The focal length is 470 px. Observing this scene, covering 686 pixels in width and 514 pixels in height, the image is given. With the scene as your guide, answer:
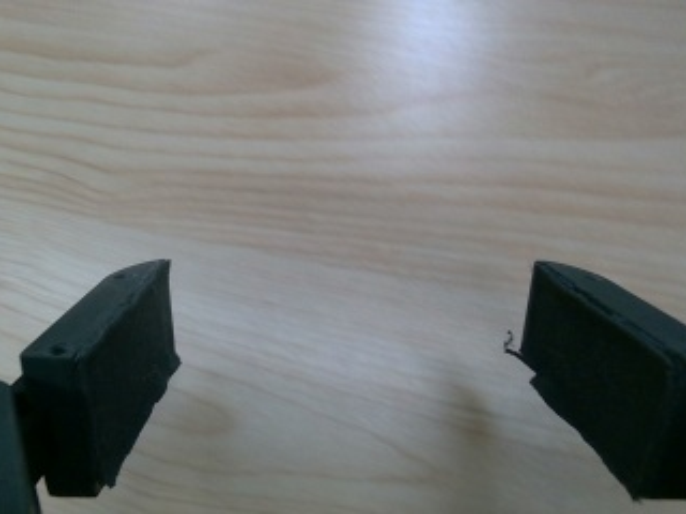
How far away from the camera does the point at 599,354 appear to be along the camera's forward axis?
0.076m

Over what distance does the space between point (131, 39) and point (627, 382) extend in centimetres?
19.7

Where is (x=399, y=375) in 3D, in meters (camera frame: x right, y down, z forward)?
(0.014, 0.030, 0.119)

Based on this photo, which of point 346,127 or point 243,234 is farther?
point 346,127

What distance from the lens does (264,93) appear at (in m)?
0.169

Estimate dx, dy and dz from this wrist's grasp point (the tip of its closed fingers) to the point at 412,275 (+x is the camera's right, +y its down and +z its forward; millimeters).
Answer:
(19, -1, 21)

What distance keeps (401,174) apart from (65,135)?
11.5cm

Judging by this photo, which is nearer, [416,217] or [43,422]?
[43,422]

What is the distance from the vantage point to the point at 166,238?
0.135m

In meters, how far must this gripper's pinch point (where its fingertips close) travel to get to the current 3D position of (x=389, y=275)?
0.024

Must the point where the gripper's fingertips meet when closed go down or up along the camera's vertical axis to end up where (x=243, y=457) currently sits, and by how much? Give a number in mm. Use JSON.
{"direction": "down", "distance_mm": 40}

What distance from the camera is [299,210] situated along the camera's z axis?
0.468 ft

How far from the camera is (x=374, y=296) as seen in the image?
130 millimetres

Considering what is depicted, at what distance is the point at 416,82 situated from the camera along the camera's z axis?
0.579 ft

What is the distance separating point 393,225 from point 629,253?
0.228 ft

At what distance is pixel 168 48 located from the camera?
0.179 meters

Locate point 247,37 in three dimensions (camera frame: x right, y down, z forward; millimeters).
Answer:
(-39, -88, 184)

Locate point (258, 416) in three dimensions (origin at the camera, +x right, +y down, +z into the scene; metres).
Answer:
(-0.021, 0.039, 0.111)

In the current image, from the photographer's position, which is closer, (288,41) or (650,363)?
(650,363)

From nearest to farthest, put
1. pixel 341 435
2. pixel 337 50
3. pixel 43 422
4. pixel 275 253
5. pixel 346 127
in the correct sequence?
pixel 43 422 → pixel 341 435 → pixel 275 253 → pixel 346 127 → pixel 337 50

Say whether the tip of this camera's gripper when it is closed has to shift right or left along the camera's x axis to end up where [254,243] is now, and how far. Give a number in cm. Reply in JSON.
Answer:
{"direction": "left", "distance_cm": 2.7}

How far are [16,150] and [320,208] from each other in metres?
0.105

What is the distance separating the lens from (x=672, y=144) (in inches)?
6.58

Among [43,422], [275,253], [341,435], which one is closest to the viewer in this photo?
[43,422]

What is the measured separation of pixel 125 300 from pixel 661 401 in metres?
0.080

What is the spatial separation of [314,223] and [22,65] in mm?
134

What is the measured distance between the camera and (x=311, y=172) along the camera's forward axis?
0.151 m
